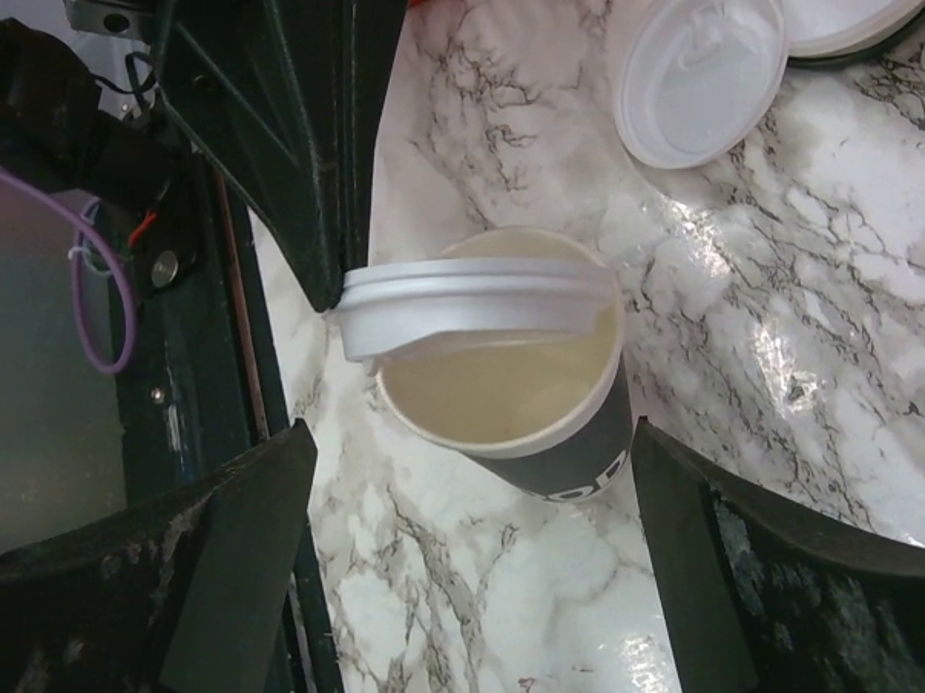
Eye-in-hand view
Looking at this frame, how far are the fingertips from the round white plastic lid at x=830, y=23? No need to be exact. Tell me briefly.
Answer:
I'd put it at 26 cm.
